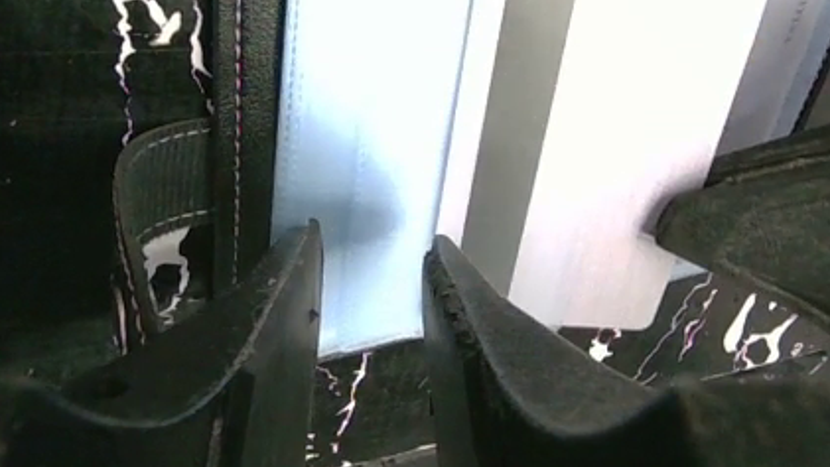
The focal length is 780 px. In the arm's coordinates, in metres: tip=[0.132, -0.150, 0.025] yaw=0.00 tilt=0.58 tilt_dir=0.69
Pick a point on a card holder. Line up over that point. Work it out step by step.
Card holder: pixel (332, 64)
Spot straight below the gripper: (355, 228)
Error right in the picture ≈ -0.003 m
Error up in the picture ≈ 0.036 m
Picture right, in the arm's axes = (cos(yaw), sin(yaw)) = (cos(0.00), sin(0.00)) = (1.000, 0.000)
Picture up, in the arm's axes = (-sin(yaw), cos(yaw)) = (0.000, 1.000)
Move = error right × picture right + error up × picture up = -0.003 × (1.000, 0.000) + 0.036 × (0.000, 1.000) = (-0.003, 0.036) m
Target = tip + move = (0.132, -0.150) + (-0.003, 0.036) = (0.129, -0.114) m
Length of the move = √((-0.003)² + 0.036²) = 0.036 m
Lined up before the move (within 0.02 m)? 0.036 ≥ 0.02, so no
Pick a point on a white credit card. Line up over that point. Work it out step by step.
White credit card: pixel (610, 142)
Spot straight below the gripper: (355, 228)
Error right in the picture ≈ 0.051 m
Error up in the picture ≈ 0.013 m
Picture right, in the arm's axes = (cos(yaw), sin(yaw)) = (cos(0.00), sin(0.00)) = (1.000, 0.000)
Picture up, in the arm's axes = (-sin(yaw), cos(yaw)) = (0.000, 1.000)
Move = error right × picture right + error up × picture up = 0.051 × (1.000, 0.000) + 0.013 × (0.000, 1.000) = (0.051, 0.013) m
Target = tip + move = (0.132, -0.150) + (0.051, 0.013) = (0.183, -0.137) m
Length of the move = √(0.051² + 0.013²) = 0.053 m
Lined up before the move (within 0.02 m)? 0.053 ≥ 0.02, so no
